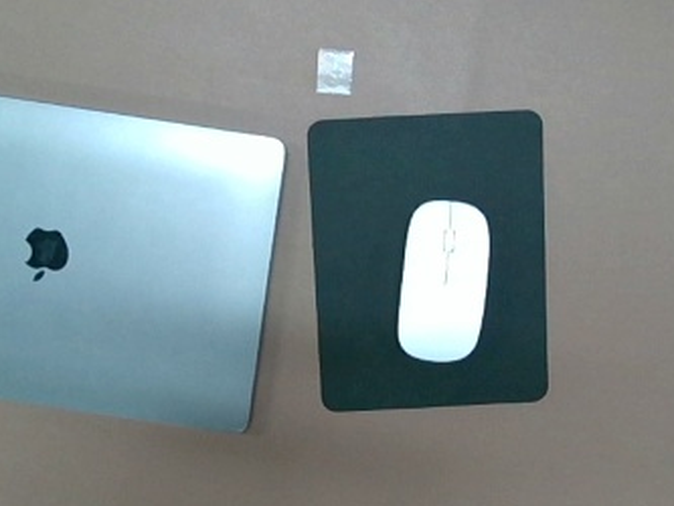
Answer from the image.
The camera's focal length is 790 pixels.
The silver laptop at (53, 256) appears at a camera distance of 543 mm.
The small pale scrap at (332, 63) appears at a camera distance of 539 mm.
The white oval mouse at (446, 256) appears at a camera distance of 554 mm.
